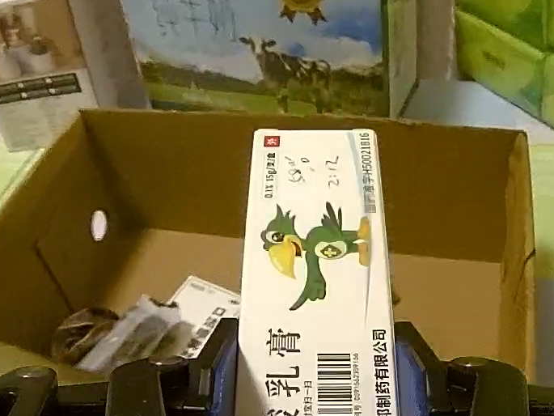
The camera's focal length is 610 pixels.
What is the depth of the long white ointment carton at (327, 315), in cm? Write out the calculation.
Actual size ≈ 3.4 cm
Edges: (239, 315), (392, 315)
Apparent size = 392 − 239 = 153 px
Depth = focal length × actual size / apparent size = 610 × 3.4 / 153 = 13.6 cm
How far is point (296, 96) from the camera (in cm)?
56.4
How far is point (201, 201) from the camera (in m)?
0.47
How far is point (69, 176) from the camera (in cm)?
42.8
